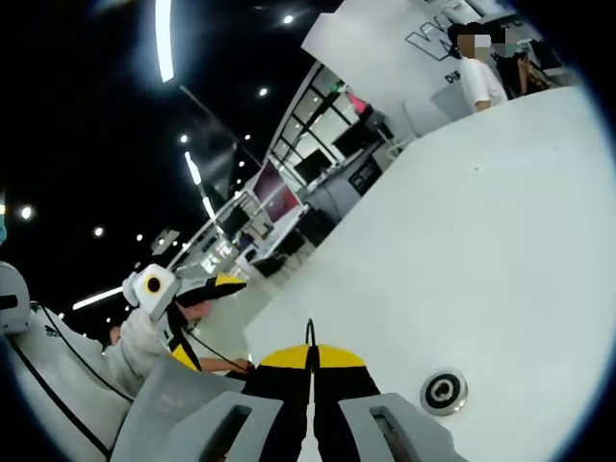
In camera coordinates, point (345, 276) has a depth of 41.0 cm.
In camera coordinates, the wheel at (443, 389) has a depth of 10.5 cm.
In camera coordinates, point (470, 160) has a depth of 34.9 cm.
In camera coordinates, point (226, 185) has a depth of 82.5 cm.
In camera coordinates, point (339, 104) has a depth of 284.4 cm.
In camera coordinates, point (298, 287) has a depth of 54.0 cm.
